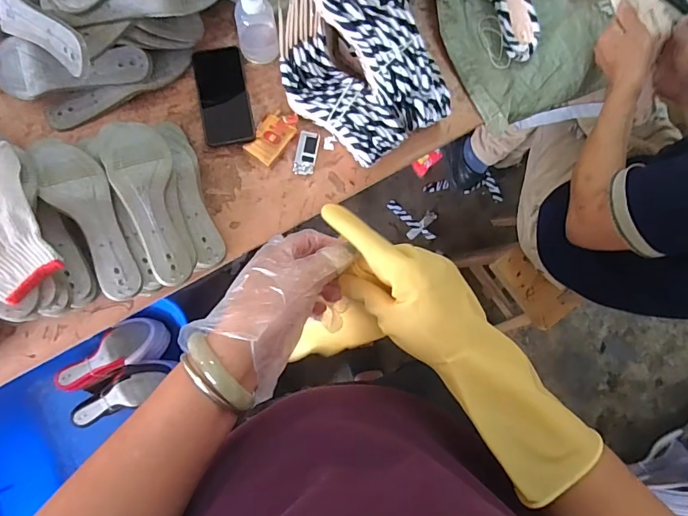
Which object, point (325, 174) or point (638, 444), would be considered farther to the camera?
point (638, 444)

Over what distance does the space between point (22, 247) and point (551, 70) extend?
33.40 inches

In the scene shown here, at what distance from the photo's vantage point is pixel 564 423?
0.331 m

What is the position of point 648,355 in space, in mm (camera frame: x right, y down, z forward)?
(1008, 321, 1405)

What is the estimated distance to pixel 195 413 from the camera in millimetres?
303

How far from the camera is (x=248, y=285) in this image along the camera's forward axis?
0.339m

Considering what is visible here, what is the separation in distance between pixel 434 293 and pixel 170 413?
0.204 meters

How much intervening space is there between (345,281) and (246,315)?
0.099 metres

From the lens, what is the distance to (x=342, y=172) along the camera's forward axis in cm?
71.0

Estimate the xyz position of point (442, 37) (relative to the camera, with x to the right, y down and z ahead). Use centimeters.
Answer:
(17.0, -37.8, 74.1)

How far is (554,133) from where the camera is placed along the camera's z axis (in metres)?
0.900

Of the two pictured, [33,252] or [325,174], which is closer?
[33,252]

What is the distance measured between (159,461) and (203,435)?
0.099 feet

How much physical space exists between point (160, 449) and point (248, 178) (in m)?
0.484

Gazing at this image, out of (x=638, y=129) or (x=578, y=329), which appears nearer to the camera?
(x=638, y=129)

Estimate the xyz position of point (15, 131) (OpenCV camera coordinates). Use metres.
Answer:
(-0.504, -0.194, 0.688)

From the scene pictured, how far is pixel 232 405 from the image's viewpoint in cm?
31.5

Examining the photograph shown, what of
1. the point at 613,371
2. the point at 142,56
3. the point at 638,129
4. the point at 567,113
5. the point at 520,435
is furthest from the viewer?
the point at 613,371

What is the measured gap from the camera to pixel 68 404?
1.327m

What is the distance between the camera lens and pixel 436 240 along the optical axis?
1414mm

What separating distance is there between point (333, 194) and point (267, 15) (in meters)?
0.282

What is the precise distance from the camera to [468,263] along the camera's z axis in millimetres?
1273

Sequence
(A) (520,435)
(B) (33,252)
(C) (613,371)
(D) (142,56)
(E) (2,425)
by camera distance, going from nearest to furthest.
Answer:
1. (A) (520,435)
2. (B) (33,252)
3. (D) (142,56)
4. (E) (2,425)
5. (C) (613,371)
